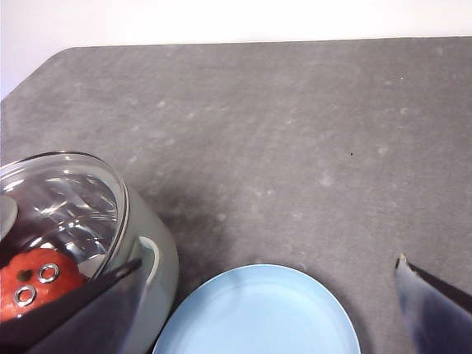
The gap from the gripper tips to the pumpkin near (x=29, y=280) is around 0.311 metres.
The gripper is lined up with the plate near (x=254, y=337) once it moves 0.015 metres left and 0.198 metres down.
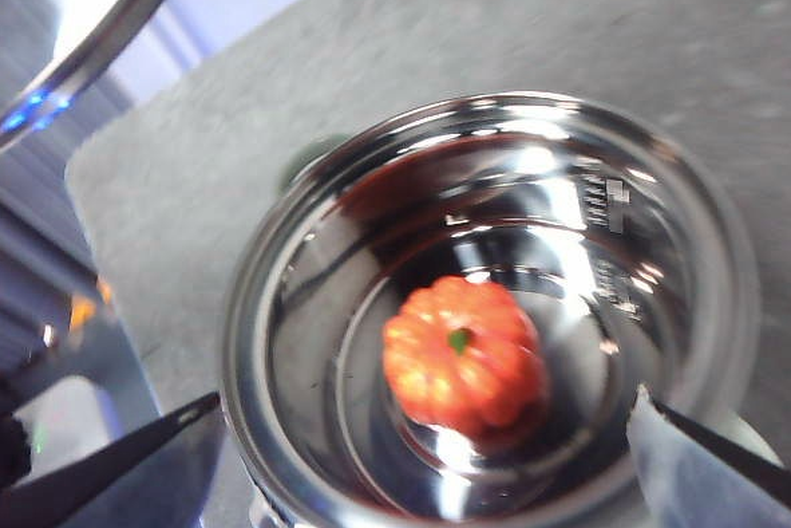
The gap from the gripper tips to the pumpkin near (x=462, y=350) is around 0.150 metres.
